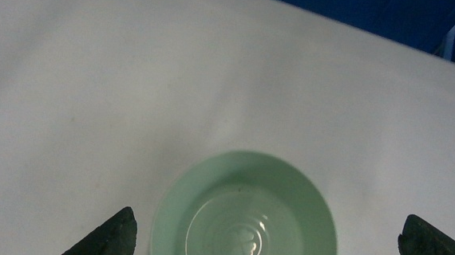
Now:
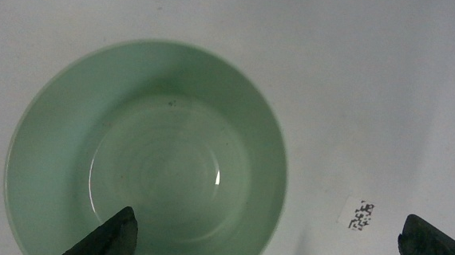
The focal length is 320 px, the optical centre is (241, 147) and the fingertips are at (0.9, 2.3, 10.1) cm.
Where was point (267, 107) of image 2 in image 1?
[310, 184]
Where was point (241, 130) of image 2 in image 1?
[292, 204]
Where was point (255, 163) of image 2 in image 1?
[306, 229]
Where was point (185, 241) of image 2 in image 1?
out of view
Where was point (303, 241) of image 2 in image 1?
out of view
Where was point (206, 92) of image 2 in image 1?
[266, 180]
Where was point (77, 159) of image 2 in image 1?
[177, 233]
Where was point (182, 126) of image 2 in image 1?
[248, 205]
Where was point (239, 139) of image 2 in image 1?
[291, 211]
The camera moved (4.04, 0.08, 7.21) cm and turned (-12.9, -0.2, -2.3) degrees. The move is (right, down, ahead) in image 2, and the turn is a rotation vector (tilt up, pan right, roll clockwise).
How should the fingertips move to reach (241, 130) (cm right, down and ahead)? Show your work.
In image 1: (292, 204)
Lens distortion: small
With the camera's turn undone = (292, 204) rotated by (12.9, 0.2, 2.3) degrees = (292, 133)
Disparity in x = 292 - 241 = 51 px
Pixels from centre = 292 - 241 = 51 px
Depth = (focal length * move right - pixels from centre * move ahead) / disparity = (320 * 4.04 - 51 * 7.21) / 51 = (1292.8 - 367.71) / 51 = 925.09 / 51 = 18.1 cm
Right of the camera = (x - centre x) * depth / focal length = (241 - 241) * 18.1 / 320 = 0.0 cm
Down from the camera = (y - centre y) * depth / focal length = (130 - 147) * 18.1 / 320 = -1.0 cm
Offset = (right, down, depth) - fingertips = (0.0, -1.0, 18.1) - (0.9, 2.3, 10.1) = (-0.9, -3.3, 8.0) cm
Is that point where the fingertips would close? no
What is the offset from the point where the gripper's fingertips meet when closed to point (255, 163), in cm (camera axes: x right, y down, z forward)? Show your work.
In image 1: (306, 229)
Lens distortion: small
With the camera's turn undone = (306, 229) rotated by (12.9, 0.2, 2.3) degrees = (303, 158)
Disparity in x = 303 - 255 = 48 px
Pixels from centre = 303 - 241 = 62 px
Depth = (focal length * move right - pixels from centre * move ahead) / disparity = (320 * 4.04 - 62 * 7.21) / 48 = (1292.8 - 447.02) / 48 = 845.78 / 48 = 17.6 cm
Right of the camera = (x - centre x) * depth / focal length = (255 - 241) * 17.6 / 320 = 0.8 cm
Down from the camera = (y - centre y) * depth / focal length = (163 - 147) * 17.6 / 320 = 0.9 cm
Offset = (right, down, depth) - fingertips = (0.8, 0.9, 17.6) - (0.9, 2.3, 10.1) = (-0.1, -1.4, 7.5) cm
Is that point where the fingertips would close? no
